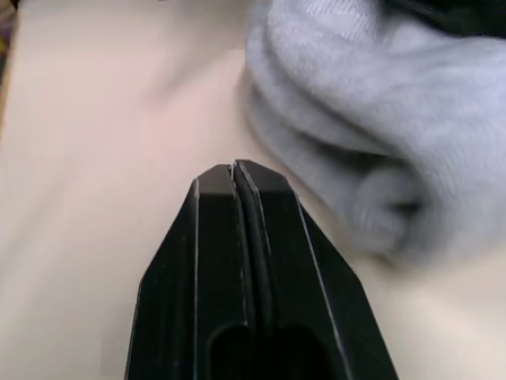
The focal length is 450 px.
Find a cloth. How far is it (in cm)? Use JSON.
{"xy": [428, 135], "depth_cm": 7.2}
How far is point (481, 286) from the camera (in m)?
0.091
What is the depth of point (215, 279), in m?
0.061
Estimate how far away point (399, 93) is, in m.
0.077
